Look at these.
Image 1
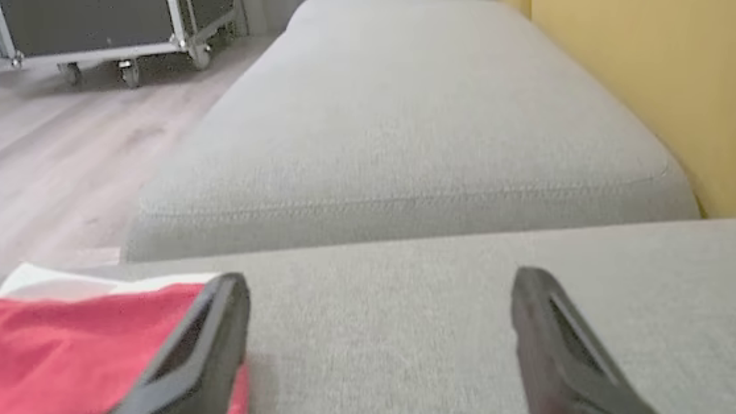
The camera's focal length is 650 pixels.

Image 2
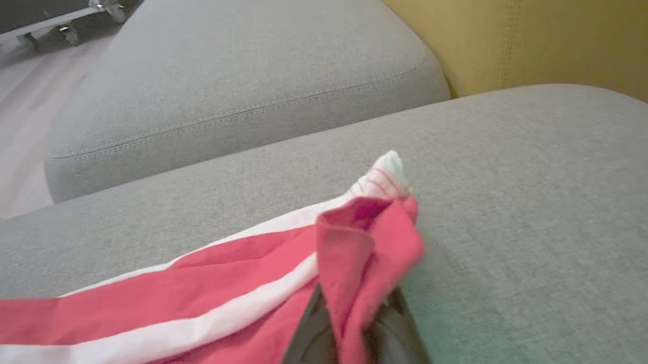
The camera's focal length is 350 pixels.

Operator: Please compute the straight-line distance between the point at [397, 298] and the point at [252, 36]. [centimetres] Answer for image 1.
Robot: 331.6 centimeters
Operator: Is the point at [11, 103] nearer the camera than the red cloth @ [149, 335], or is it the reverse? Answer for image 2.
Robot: The red cloth @ [149, 335]
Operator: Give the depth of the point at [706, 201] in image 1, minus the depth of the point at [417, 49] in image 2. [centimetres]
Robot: 13.6 centimeters
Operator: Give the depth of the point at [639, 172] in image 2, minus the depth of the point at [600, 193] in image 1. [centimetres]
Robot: -38.1 centimeters
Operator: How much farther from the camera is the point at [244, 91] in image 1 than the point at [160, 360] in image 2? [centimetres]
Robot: 78.9 centimeters
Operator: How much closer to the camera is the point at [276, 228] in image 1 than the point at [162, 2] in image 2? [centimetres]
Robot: 23.8 centimeters
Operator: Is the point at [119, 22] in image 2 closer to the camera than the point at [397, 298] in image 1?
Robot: No
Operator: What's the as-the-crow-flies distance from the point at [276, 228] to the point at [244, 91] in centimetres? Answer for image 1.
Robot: 38.2 centimeters
